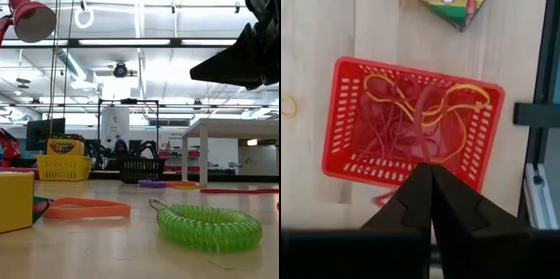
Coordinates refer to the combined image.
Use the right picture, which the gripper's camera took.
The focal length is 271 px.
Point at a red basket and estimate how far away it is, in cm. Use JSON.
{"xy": [345, 121], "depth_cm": 28.0}
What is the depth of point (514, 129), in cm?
29.6
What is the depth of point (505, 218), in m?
0.063
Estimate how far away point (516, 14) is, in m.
0.276
